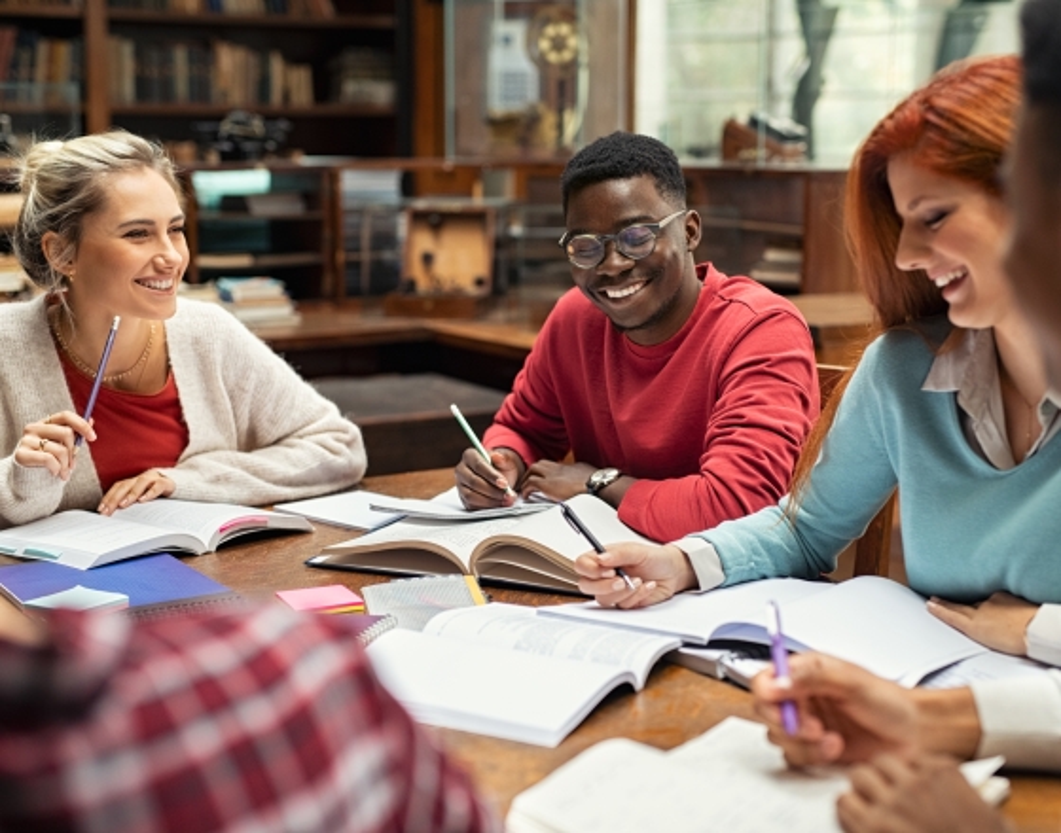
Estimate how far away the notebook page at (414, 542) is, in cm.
187.3
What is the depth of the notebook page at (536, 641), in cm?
147.0
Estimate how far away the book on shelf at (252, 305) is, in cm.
458.2
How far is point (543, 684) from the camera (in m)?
1.383
